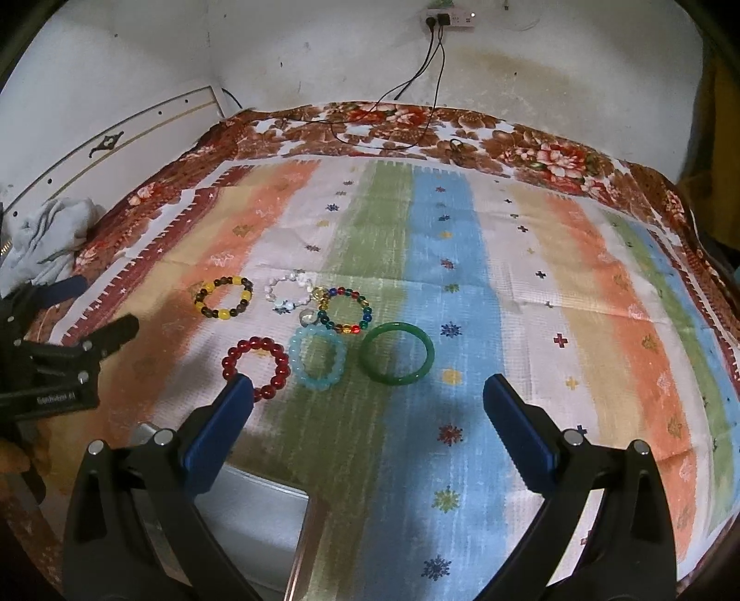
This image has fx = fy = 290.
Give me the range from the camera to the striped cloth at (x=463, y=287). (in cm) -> 34.1 centimeters.
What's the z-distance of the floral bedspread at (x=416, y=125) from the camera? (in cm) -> 80.2 centimeters.
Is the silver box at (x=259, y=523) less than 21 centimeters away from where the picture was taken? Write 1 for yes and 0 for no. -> 1
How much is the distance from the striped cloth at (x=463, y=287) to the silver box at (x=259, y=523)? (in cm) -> 32.1 centimeters.
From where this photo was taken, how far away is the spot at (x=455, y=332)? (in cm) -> 29.6 centimeters.
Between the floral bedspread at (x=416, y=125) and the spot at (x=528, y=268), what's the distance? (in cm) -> 68.6 centimeters.
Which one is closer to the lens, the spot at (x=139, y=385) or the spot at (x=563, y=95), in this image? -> The spot at (x=139, y=385).
